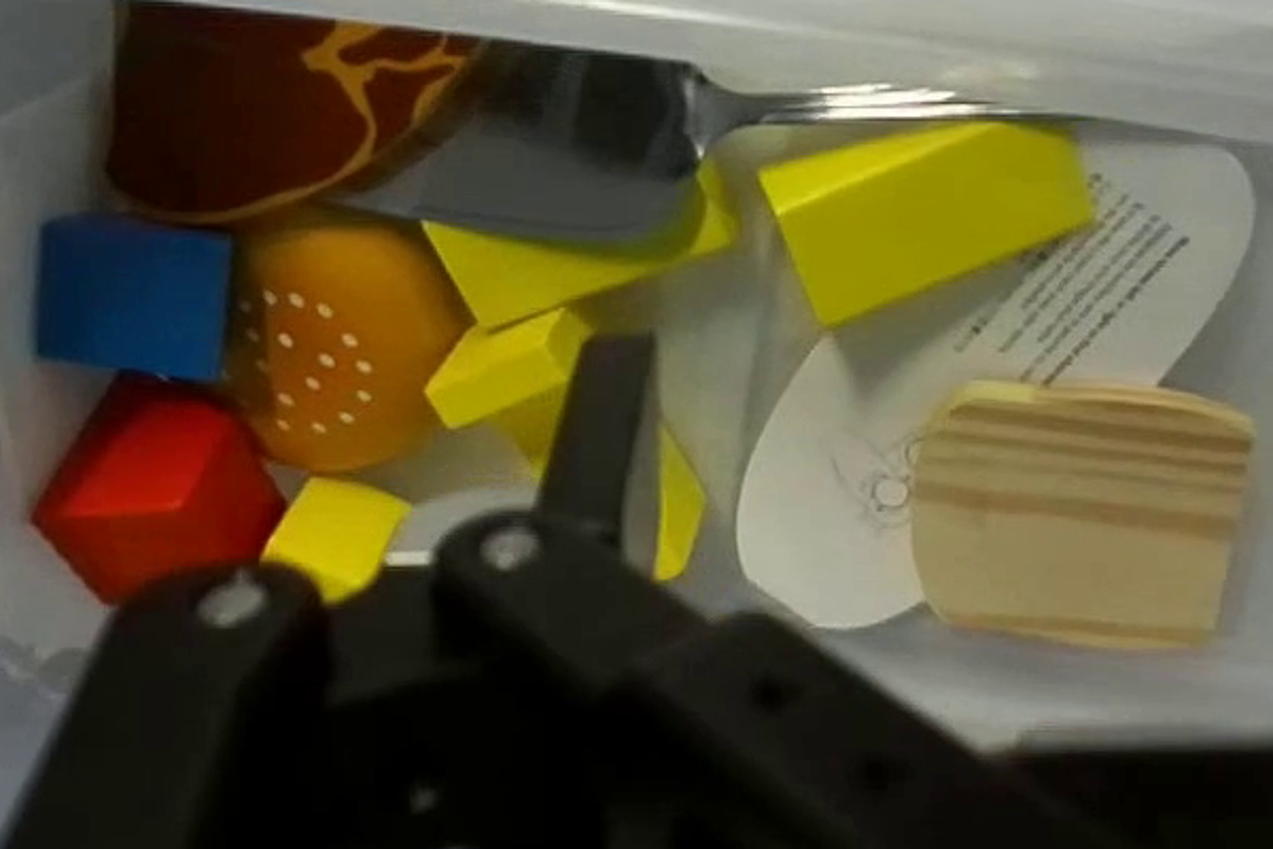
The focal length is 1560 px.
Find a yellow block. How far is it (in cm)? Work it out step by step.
Location: (913, 206)
Opposite edges: (787, 251), (1070, 142)
Span in the image = √((1070 − 787)² + (251 − 142)²) = 303 px
Real span ≈ 5.7 cm
Distance from the camera = focal length × real span / span in the image = 1560 × 5.7 / 303 = 29.3 cm
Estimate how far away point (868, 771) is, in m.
0.085
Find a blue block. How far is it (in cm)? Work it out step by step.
Location: (130, 270)
Opposite edges: (38, 281), (223, 307)
Span in the image = √((223 − 38)² + (307 − 281)²) = 187 px
Real span ≈ 3.7 cm
Distance from the camera = focal length × real span / span in the image = 1560 × 3.7 / 187 = 30.9 cm
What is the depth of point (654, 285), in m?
0.327
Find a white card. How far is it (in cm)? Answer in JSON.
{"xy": [1083, 313], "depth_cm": 31.6}
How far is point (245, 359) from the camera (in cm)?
31.6
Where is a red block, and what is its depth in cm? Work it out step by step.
Location: (158, 504)
Opposite edges: (104, 599), (224, 406)
Span in the image = √((224 − 104)² + (599 − 406)²) = 227 px
Real span ≈ 4.7 cm
Distance from the camera = focal length × real span / span in the image = 1560 × 4.7 / 227 = 32.3 cm
